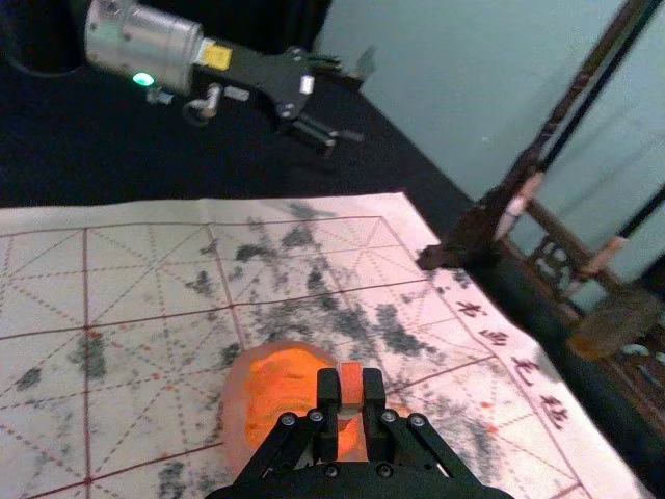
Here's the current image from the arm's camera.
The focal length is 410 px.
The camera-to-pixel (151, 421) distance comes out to 24.0 centimetres.
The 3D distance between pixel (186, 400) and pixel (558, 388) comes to 28.9 centimetres.
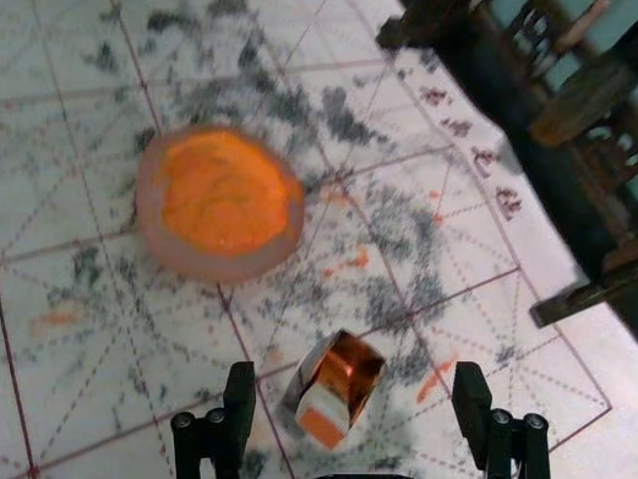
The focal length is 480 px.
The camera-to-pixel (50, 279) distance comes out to 24.1 centimetres.
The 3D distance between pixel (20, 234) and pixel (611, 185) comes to 34.0 centimetres.
